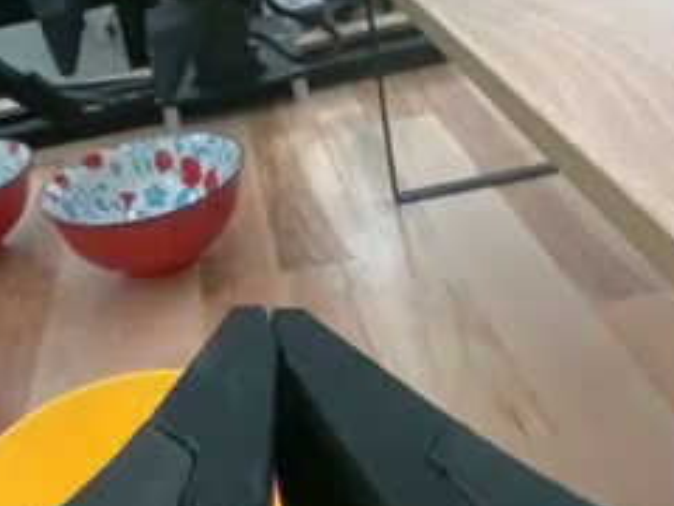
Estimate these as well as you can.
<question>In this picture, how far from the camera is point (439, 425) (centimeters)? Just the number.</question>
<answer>8</answer>
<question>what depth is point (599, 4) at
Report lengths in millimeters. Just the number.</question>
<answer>334</answer>
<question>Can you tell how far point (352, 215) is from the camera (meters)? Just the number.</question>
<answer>0.55</answer>
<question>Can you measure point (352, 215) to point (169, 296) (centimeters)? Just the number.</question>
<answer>12</answer>
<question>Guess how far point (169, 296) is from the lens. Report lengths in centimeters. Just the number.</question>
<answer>49</answer>
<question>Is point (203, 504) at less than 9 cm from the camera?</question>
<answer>Yes</answer>
